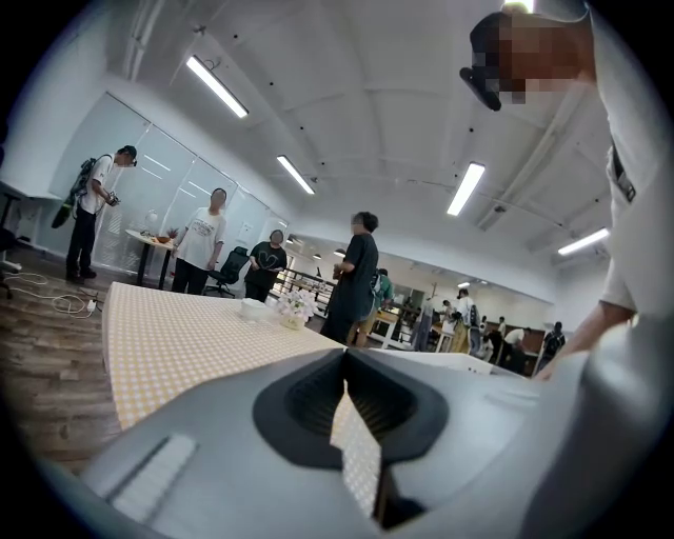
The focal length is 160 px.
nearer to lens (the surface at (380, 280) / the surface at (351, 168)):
surface at (380, 280)
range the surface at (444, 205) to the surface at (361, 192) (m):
2.24
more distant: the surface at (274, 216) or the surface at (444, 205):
surface at (274, 216)
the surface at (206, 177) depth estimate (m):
2.22
